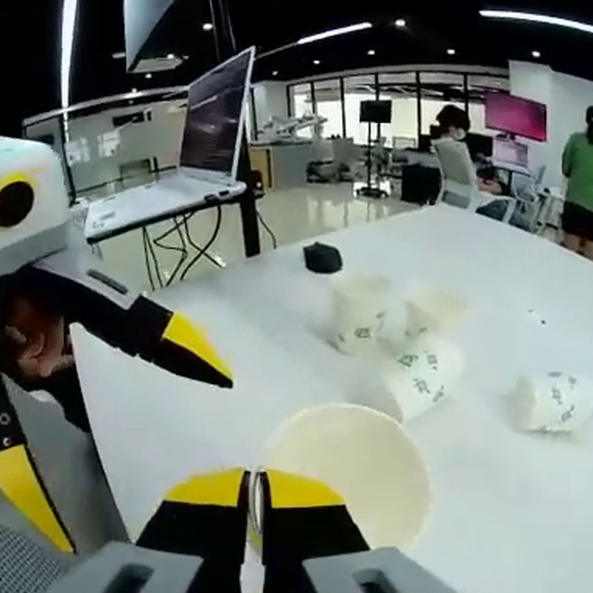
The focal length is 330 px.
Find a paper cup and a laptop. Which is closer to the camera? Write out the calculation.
Paper cup: pixel (360, 293), depth ≈ 33.2 cm
Laptop: pixel (221, 145), depth ≈ 51.2 cm
Compare the depths: 33.2 < 51.2
Answer: paper cup
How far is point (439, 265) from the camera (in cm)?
56.4
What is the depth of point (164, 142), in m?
5.004
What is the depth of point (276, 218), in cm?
346.4
